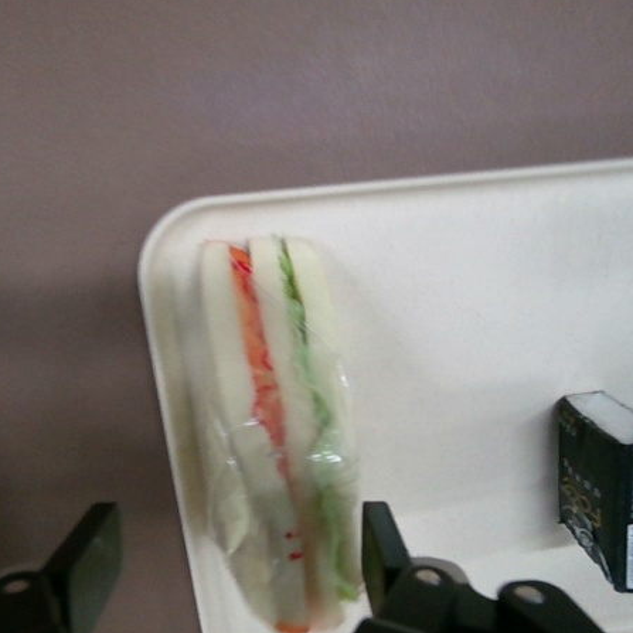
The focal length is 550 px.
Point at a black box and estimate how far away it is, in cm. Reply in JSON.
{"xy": [618, 487], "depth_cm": 23.2}
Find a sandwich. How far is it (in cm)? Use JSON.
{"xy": [279, 434], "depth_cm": 18.4}
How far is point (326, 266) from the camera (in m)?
0.246
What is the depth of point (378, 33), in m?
0.224
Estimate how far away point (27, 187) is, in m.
0.231
